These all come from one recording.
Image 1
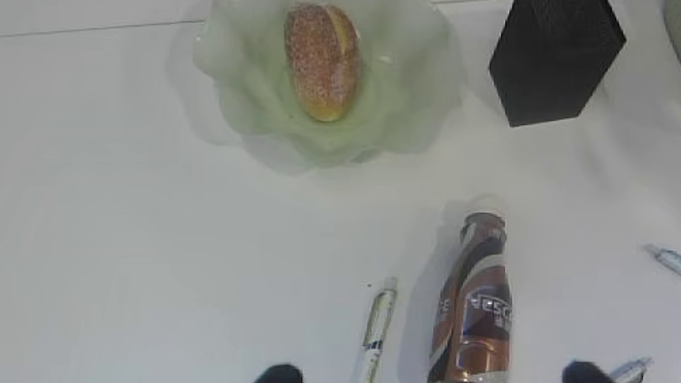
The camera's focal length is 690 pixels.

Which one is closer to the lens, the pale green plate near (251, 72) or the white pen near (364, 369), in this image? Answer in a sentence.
Between the pale green plate near (251, 72) and the white pen near (364, 369), the one more in the foreground is the white pen.

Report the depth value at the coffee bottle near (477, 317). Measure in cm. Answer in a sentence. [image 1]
The coffee bottle near (477, 317) sits 49.4 cm from the camera.

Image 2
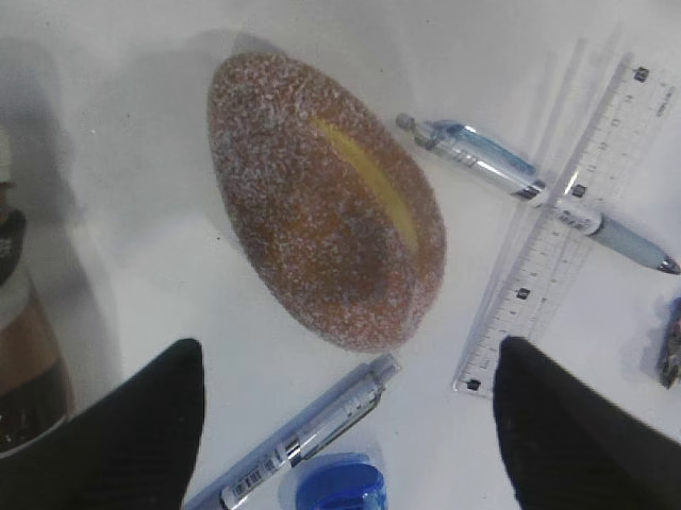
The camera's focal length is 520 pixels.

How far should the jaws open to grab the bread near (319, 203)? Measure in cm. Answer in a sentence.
For the bread near (319, 203), the width is 5.5 cm.

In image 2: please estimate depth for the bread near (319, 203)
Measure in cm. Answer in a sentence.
The range from the camera to the bread near (319, 203) is 14.4 cm.

